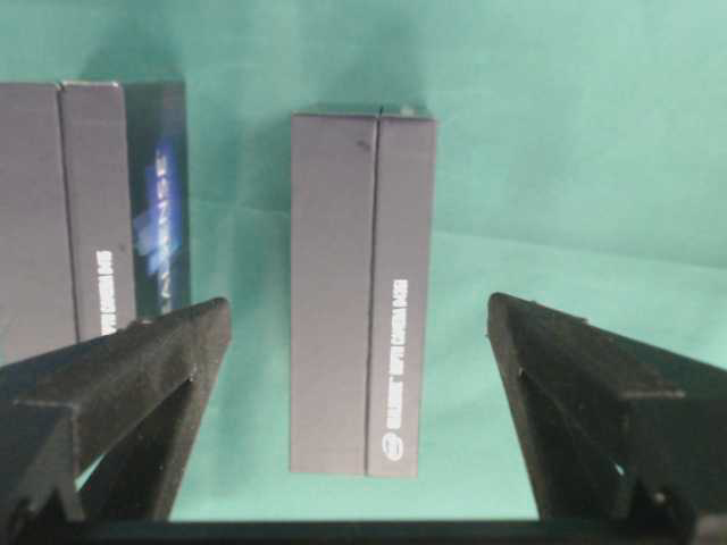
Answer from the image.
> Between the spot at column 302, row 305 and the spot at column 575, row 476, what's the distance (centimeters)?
17.3
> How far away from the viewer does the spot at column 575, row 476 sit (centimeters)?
12.1
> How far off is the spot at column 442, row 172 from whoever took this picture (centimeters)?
35.6
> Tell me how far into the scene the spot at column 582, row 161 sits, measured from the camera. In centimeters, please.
35.2
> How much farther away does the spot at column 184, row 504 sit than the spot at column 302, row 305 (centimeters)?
12.9
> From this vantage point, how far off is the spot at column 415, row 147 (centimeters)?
26.3
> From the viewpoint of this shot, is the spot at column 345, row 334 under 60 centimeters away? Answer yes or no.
yes
